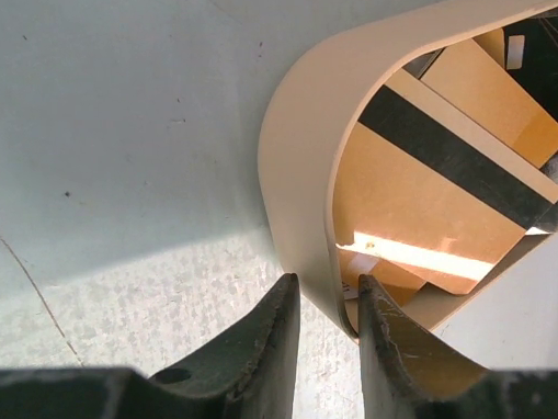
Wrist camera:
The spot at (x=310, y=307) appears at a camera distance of 19 cm.
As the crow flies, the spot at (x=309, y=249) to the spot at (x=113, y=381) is 10 cm.
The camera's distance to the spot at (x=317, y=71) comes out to 13 cm.
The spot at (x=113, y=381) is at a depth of 3 cm.
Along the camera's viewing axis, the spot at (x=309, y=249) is 13 cm out.
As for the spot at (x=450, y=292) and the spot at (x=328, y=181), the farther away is the spot at (x=450, y=292).
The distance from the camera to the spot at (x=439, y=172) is 14 cm.
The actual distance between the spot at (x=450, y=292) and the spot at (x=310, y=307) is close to 6 cm.
